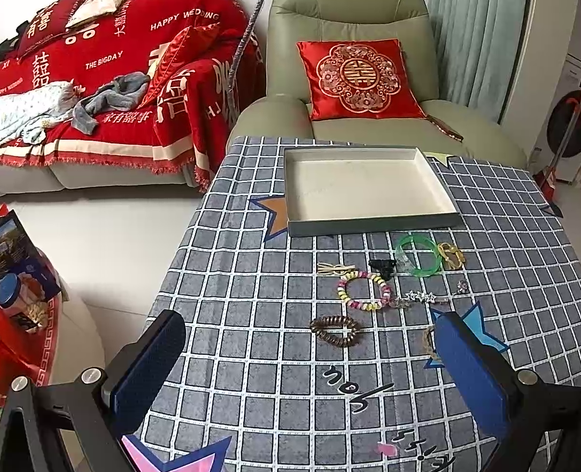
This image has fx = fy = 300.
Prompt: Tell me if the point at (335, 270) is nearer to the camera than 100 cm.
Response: yes

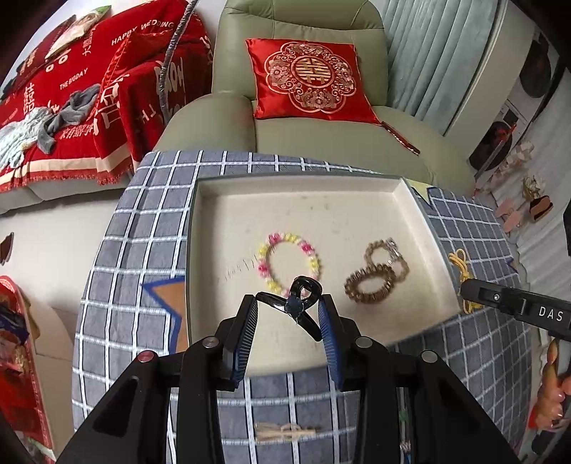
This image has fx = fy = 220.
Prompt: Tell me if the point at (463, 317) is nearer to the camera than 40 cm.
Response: yes

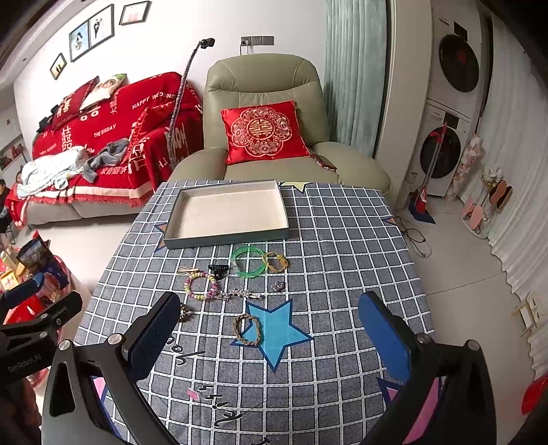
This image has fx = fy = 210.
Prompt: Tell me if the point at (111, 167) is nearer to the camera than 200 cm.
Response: yes

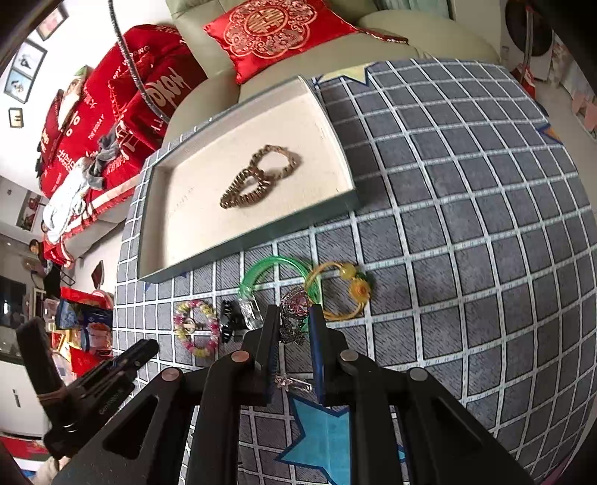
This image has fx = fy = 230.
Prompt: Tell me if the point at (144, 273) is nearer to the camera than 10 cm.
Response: no

